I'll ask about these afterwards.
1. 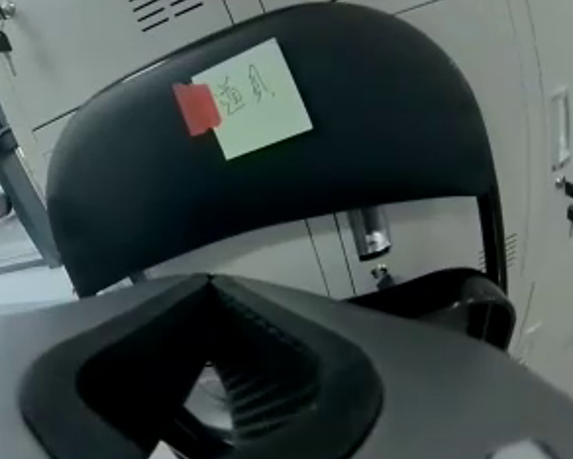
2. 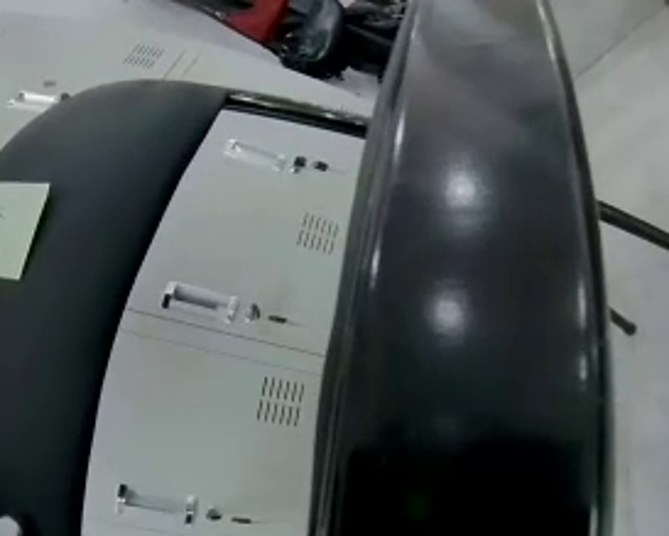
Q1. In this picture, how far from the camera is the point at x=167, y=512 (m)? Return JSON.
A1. {"answer_m": 0.42}

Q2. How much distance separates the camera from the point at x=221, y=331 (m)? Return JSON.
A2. {"answer_m": 0.54}

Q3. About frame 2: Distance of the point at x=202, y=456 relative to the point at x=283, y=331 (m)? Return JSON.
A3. {"answer_m": 0.21}

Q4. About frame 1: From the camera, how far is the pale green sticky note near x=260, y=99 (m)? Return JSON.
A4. {"answer_m": 0.21}

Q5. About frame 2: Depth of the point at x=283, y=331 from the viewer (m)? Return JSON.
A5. {"answer_m": 0.56}

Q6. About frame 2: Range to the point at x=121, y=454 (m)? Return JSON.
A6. {"answer_m": 0.44}

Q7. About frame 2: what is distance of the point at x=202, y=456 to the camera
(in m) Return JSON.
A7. {"answer_m": 0.46}

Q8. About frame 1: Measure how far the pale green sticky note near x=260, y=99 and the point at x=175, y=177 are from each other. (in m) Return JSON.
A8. {"answer_m": 0.10}

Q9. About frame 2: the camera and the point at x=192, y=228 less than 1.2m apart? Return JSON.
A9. {"answer": true}

